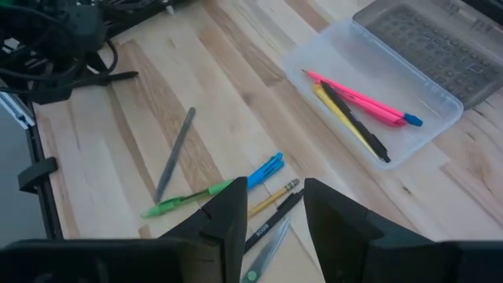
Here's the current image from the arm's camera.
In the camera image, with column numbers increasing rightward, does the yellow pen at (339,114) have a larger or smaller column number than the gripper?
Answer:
larger
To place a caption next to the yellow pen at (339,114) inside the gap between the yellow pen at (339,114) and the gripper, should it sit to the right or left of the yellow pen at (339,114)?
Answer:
left
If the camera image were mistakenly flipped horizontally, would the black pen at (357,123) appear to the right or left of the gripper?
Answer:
left
